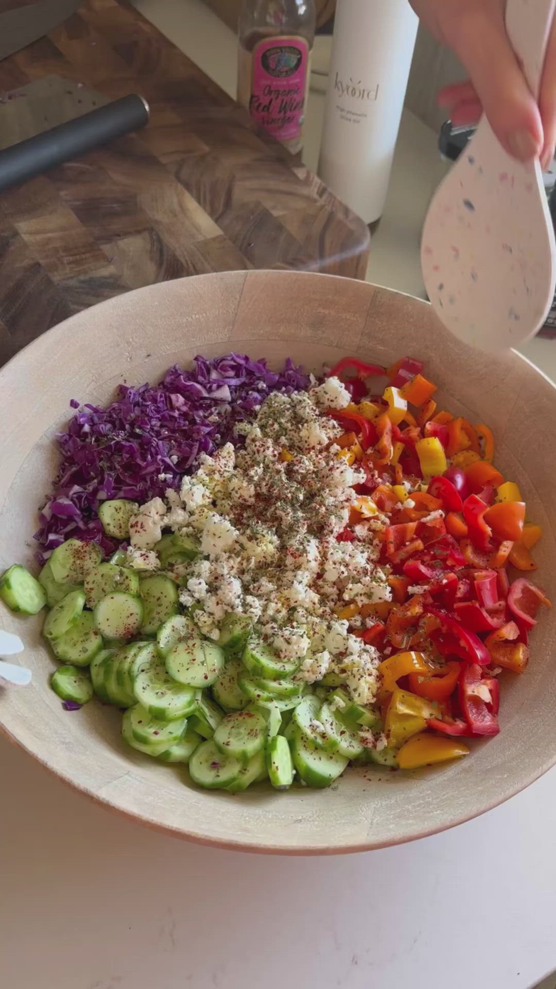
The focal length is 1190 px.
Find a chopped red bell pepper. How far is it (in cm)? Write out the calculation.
Location: (479, 701)
Opposite edges: (469, 665), (487, 734)
Apparent span = sqrt((487 - 469)^2 + (734 - 665)^2) = 71 px
Real span ≈ 3.9 cm
Distance = focal length * real span / apparent span = 1190 * 3.9 / 71 = 65.4 cm
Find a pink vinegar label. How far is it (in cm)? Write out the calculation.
Location: (280, 86)
Opposite edges: (278, 139), (281, 37)
Apparent span = sqrt((281 - 278)^2 + (139 - 37)^2) = 102 px
Real span ≈ 8.0 cm
Distance = focal length * real span / apparent span = 1190 * 8.0 / 102 = 93.3 cm
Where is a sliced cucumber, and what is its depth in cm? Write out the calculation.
Location: (163, 693)
Opposite edges: (137, 674), (193, 713)
Apparent span = sqrt((193 - 137)^2 + (713 - 674)^2) = 68 px
Real span ≈ 3.6 cm
Distance = focal length * real span / apparent span = 1190 * 3.6 / 68 = 63.0 cm
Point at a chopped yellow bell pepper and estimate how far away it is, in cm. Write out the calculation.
Location: (429, 751)
Opposite edges: (398, 755), (466, 746)
Apparent span = sqrt((466 - 398)^2 + (755 - 746)^2) = 69 px
Real span ≈ 3.6 cm
Distance = focal length * real span / apparent span = 1190 * 3.6 / 69 = 62.1 cm
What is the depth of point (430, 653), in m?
0.674
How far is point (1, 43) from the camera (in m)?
1.007
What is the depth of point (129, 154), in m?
0.923
